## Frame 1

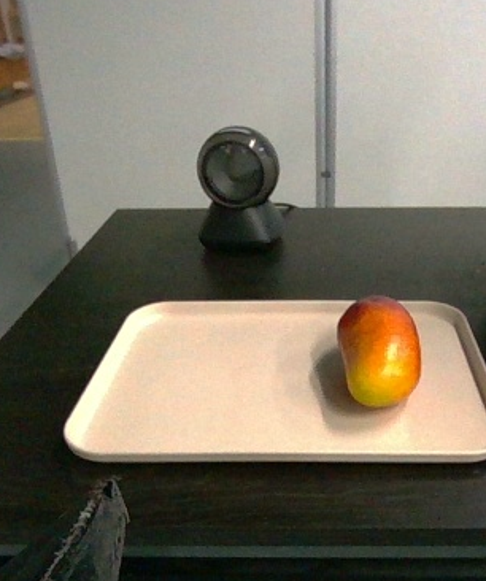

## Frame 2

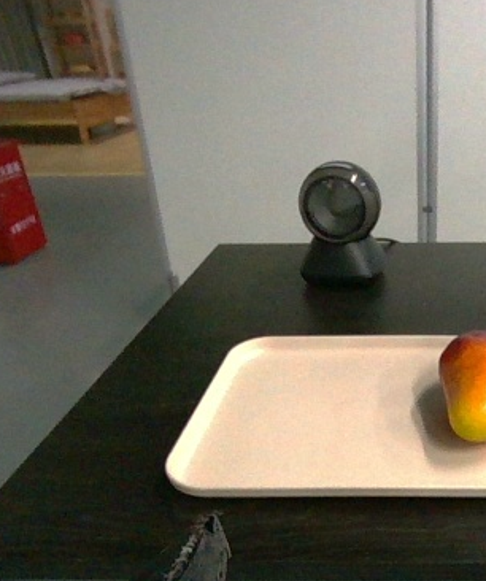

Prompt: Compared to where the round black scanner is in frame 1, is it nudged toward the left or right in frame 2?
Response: right

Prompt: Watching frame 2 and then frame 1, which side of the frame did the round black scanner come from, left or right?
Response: right

